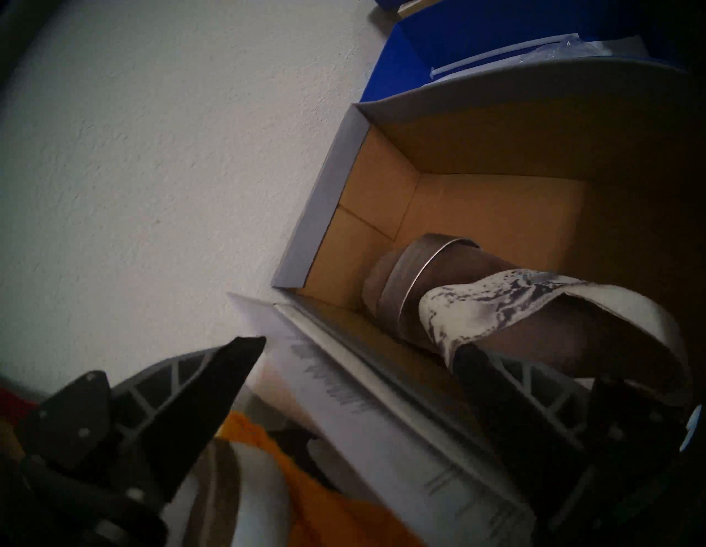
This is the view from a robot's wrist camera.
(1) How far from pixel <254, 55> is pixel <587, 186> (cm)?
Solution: 31.0cm
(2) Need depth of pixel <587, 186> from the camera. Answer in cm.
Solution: 17.1cm
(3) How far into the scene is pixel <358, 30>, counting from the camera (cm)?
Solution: 30.3cm
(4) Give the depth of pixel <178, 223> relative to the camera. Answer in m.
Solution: 0.215m
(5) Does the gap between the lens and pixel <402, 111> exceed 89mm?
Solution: yep
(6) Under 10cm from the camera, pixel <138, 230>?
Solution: nope
